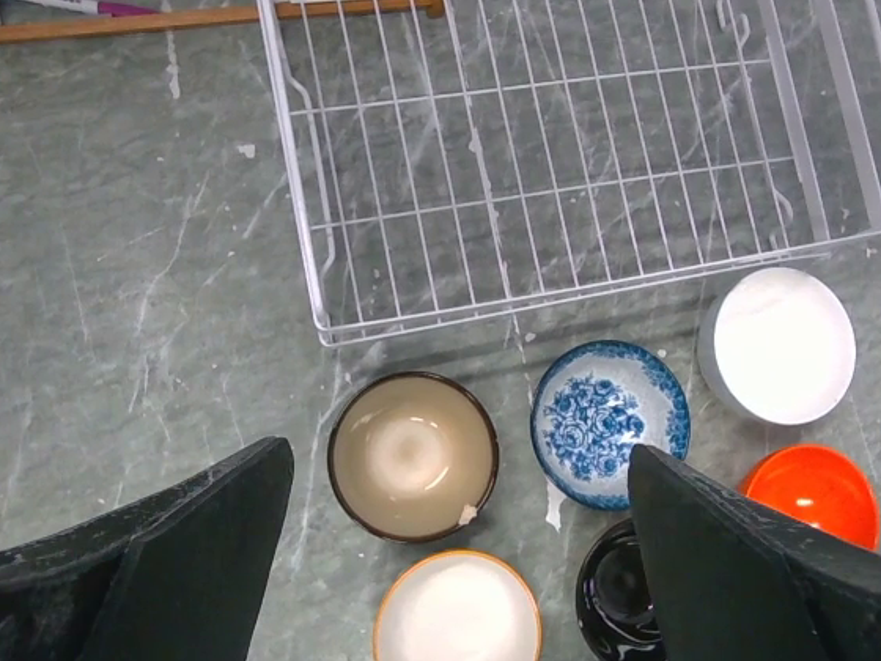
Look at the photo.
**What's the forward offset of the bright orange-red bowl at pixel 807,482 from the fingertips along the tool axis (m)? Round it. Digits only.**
0.16

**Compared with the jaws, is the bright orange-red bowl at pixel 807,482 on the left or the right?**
right

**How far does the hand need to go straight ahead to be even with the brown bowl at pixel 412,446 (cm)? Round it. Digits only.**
17

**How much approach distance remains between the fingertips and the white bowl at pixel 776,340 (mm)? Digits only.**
262

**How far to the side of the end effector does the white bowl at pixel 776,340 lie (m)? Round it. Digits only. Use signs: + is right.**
0.25

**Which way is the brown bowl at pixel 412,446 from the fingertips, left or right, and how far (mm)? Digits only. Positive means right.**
-40

